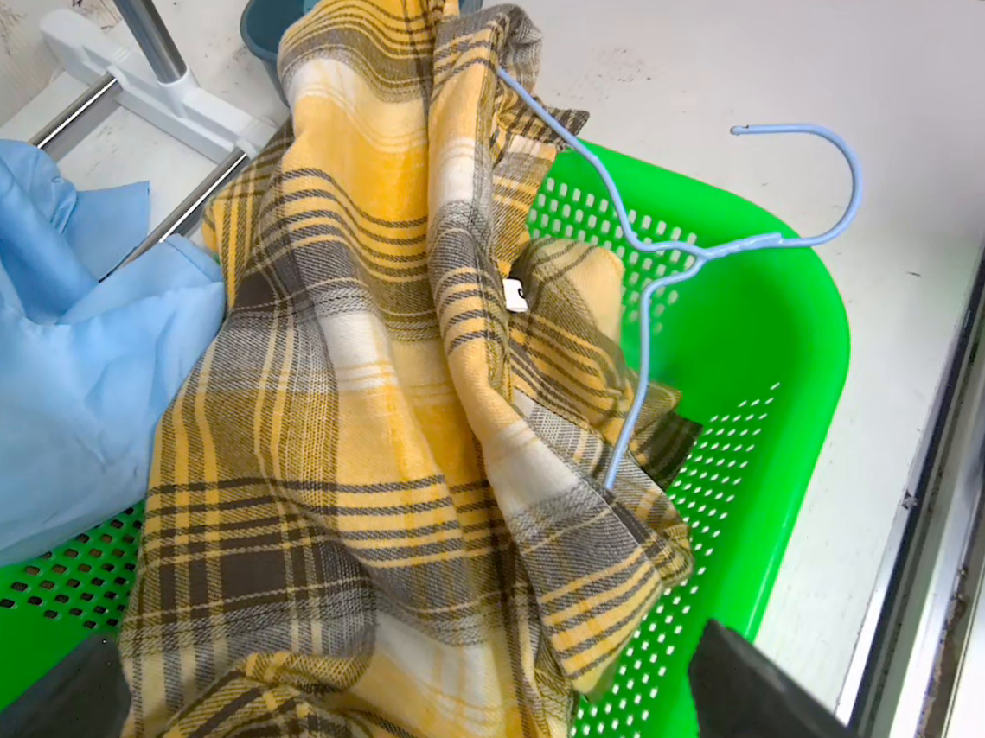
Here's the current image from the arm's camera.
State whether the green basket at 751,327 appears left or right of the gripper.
Right, judging by the image.
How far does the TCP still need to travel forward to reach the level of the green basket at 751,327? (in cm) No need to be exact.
Something like 17 cm.
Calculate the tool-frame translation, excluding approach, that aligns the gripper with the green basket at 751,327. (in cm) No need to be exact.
It's 15 cm to the right and 3 cm down in the gripper's frame.
